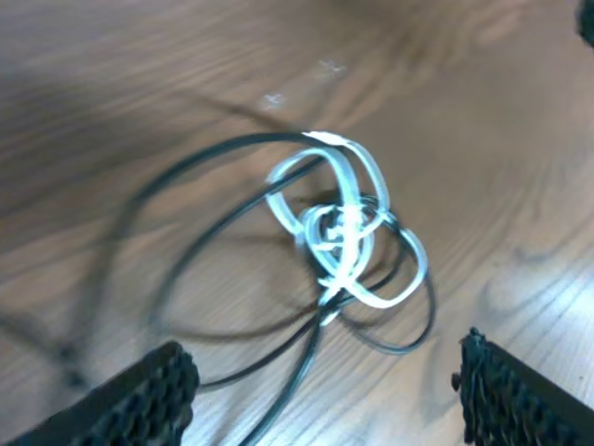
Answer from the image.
Q1. how far is the knot near (332,228) in front of gripper along the direction its pointing
Spell it out.
A1. seven inches

